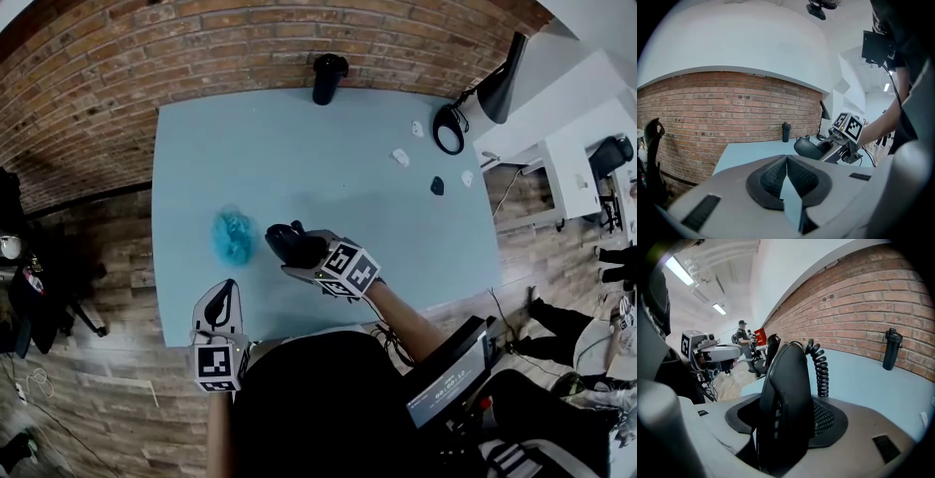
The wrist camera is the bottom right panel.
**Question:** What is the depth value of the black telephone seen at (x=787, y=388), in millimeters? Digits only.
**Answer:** 90

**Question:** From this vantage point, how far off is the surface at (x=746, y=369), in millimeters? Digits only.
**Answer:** 2388

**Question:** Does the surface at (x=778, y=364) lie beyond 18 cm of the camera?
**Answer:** No.

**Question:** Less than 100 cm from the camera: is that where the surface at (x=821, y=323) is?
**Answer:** Yes.

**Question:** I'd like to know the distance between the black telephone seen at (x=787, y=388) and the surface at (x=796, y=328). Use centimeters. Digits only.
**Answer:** 100

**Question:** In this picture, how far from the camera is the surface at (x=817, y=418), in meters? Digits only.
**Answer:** 0.07

